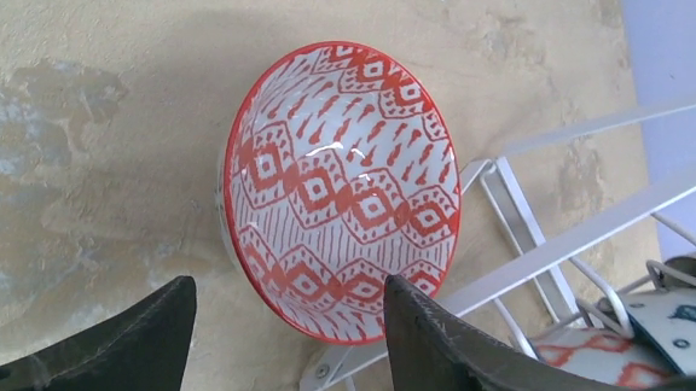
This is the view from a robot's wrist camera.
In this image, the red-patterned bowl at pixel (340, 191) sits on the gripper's right.
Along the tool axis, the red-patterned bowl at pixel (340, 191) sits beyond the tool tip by 8.3cm.
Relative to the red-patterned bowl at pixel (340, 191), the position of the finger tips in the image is lower.
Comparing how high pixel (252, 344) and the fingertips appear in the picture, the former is lower.
